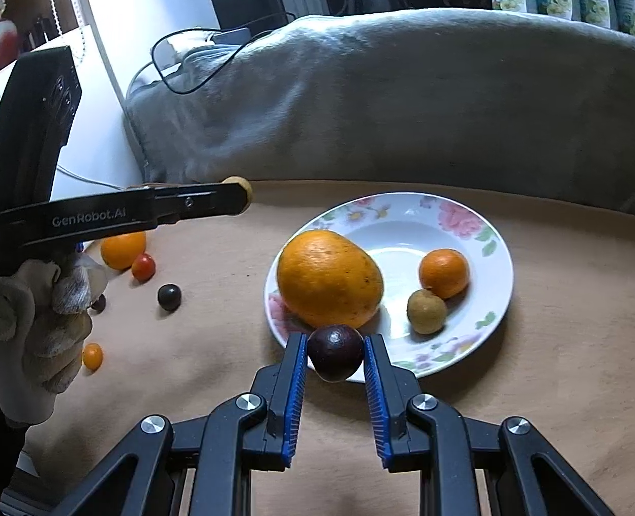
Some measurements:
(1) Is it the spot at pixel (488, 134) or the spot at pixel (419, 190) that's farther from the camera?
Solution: Comparing the spot at pixel (488, 134) with the spot at pixel (419, 190), the object at greater depth is the spot at pixel (419, 190).
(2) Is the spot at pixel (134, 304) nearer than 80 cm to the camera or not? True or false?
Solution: True
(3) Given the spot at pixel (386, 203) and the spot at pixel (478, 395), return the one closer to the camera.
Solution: Measured from the camera, the closer of the spot at pixel (386, 203) and the spot at pixel (478, 395) is the spot at pixel (478, 395).
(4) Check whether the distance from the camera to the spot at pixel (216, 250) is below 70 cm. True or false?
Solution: True
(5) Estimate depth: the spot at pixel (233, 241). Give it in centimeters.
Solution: The spot at pixel (233, 241) appears at a camera distance of 34.8 cm.
